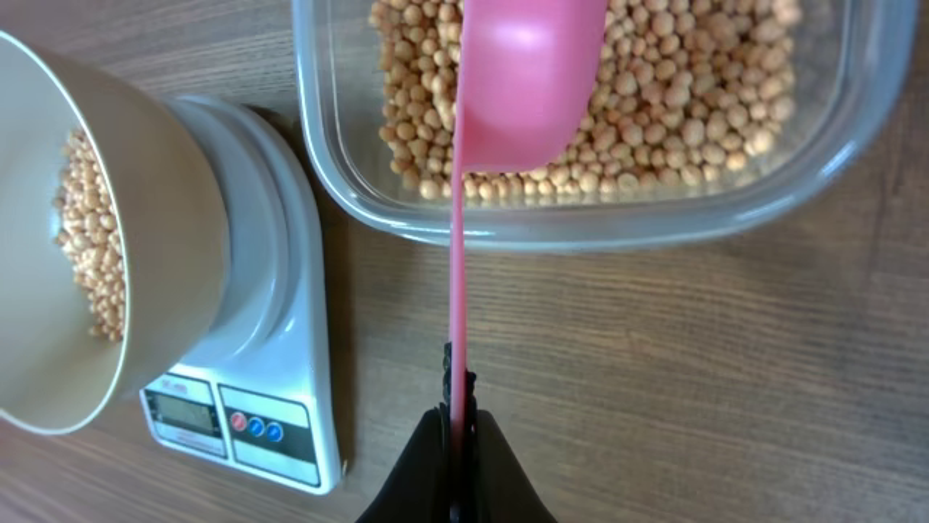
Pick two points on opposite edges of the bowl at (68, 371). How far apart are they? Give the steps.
Physical size ≈ 12.3 cm
Edge pixels: (113, 79), (113, 398)
Size in the image = 398 - 79 = 319 px
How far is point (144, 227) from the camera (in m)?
0.17
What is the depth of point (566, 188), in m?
0.17
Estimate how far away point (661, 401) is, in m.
0.20
